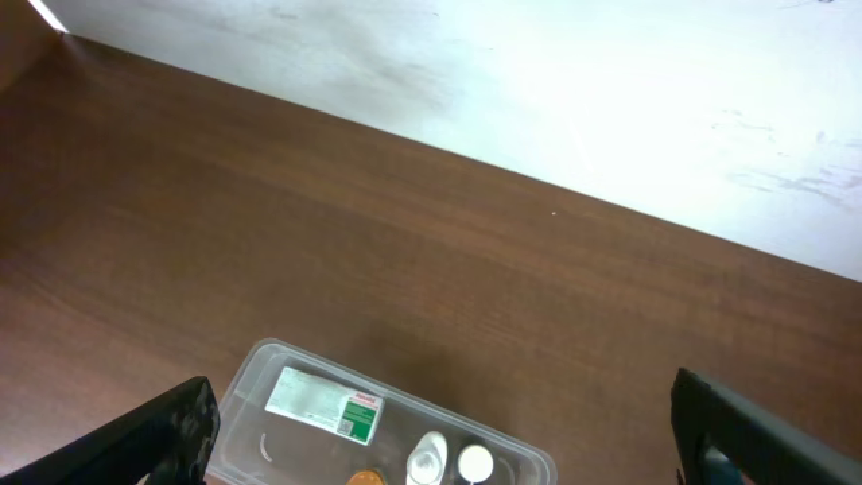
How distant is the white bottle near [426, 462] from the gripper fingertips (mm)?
approx 330 millimetres
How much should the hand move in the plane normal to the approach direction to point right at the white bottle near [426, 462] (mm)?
The in-plane displacement from the gripper axis to the white bottle near [426, 462] amounts to 2 millimetres to the left and 265 millimetres down.
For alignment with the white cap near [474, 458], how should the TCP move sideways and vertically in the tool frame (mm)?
41 millimetres to the right and 263 millimetres down, roughly.
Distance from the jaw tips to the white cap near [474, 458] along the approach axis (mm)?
199 millimetres or so.
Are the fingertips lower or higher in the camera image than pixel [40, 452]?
In the camera image, the fingertips appear higher than pixel [40, 452].
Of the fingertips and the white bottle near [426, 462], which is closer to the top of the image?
The fingertips are nearer the top of the image than the white bottle near [426, 462].
